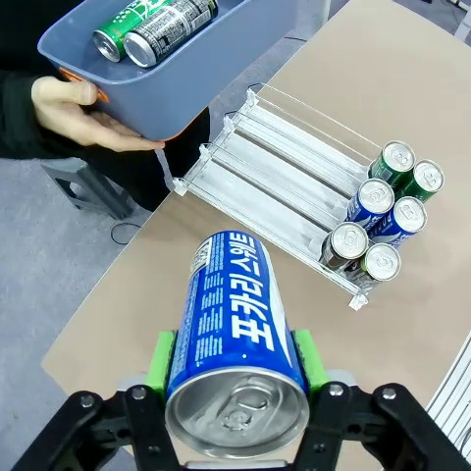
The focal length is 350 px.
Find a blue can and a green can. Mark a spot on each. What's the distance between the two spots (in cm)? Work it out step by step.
Blue can: pixel (374, 200), depth ≈ 45.5 cm
Green can: pixel (426, 181), depth ≈ 45.5 cm
Gap across the image ≈ 9.2 cm
Depth gap = 45.5 - 45.5 = 0.0 cm
Straight-line distance = √(gap across the image² + depth gap²) = √(9.2² + 0.0²) = 9.2 cm
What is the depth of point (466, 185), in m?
0.597
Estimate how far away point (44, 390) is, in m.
1.371
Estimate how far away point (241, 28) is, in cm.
35.0
